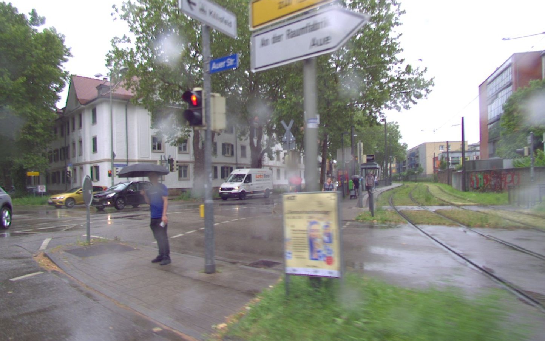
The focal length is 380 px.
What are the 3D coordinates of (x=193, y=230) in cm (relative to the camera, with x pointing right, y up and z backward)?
(-226, -166, -1072)

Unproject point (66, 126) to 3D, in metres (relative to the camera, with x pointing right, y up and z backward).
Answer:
(-26.18, 5.46, -47.51)

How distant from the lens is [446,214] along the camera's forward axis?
589 inches

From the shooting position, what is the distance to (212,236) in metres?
9.54

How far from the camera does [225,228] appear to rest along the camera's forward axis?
11073mm

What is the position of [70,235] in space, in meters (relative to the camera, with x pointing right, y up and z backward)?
(-5.42, -1.70, -9.99)

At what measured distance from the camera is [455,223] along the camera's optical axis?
1192 cm

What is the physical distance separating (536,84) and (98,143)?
49435 millimetres

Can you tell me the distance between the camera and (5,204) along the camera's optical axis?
11.9 meters

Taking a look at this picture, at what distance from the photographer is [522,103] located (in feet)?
147

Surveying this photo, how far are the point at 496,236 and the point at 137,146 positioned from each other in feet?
115

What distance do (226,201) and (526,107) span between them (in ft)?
120

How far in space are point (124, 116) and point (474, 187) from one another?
33.4 m

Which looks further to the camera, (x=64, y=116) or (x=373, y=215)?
(x=64, y=116)

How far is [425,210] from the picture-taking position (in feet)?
55.8

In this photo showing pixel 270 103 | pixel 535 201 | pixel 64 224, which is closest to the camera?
pixel 270 103

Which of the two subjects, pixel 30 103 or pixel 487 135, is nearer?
pixel 30 103

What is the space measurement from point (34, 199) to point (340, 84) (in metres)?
38.5

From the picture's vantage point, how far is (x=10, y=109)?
1317 inches

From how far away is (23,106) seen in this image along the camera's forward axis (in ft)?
119

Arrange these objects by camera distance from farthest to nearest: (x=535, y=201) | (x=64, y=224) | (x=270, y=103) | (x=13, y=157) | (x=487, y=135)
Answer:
(x=487, y=135) > (x=13, y=157) > (x=535, y=201) > (x=64, y=224) > (x=270, y=103)

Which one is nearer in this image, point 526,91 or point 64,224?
point 64,224

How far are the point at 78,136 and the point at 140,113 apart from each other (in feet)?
28.3
